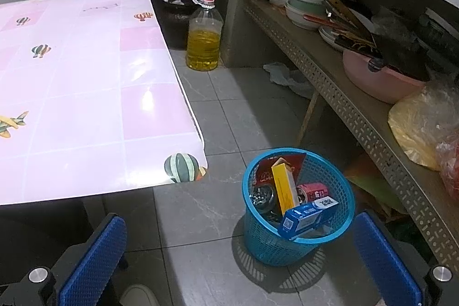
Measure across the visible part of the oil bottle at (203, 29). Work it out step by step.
True size ≈ 15.4 cm
Edges: (188, 28), (221, 32)
Size in the image = √((221 − 188)² + (32 − 28)²) = 33 px
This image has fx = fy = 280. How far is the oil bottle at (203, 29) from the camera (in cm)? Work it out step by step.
Distance from the camera = focal length × true size / size in the image = 280 × 15.4 / 33 = 130.7 cm
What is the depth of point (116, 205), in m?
0.729
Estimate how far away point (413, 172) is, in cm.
45.5
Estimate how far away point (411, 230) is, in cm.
66.0
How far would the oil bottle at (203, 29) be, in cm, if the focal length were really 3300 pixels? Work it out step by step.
Distance from the camera = focal length × true size / size in the image = 3300 × 15.4 / 33 = 1540.0 cm
